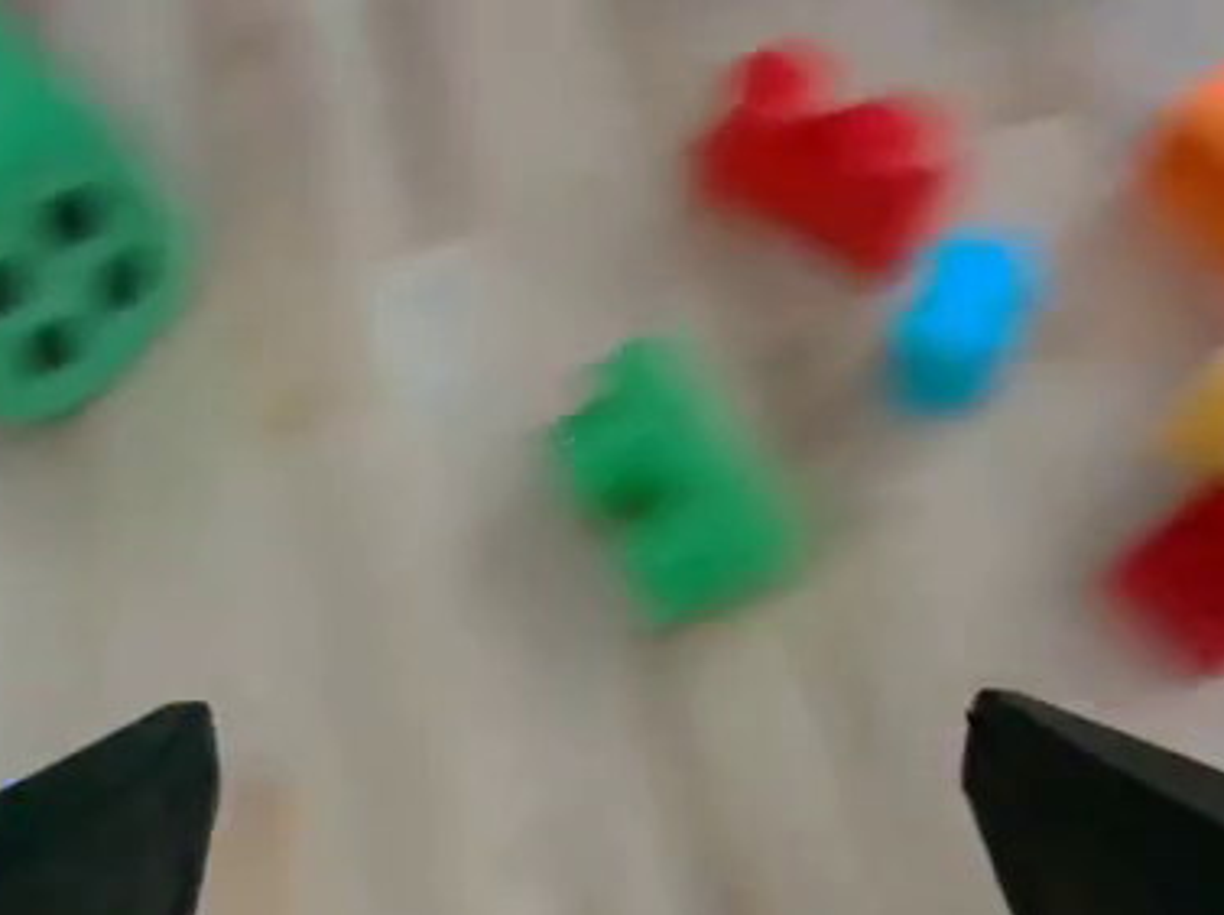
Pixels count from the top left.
Hey, how wide's the blue brick? -> about 0.027 m
How big is the blue brick along its longest side? -> about 0.044 m
How much distance separates the camera from the blue brick? -> about 0.242 m
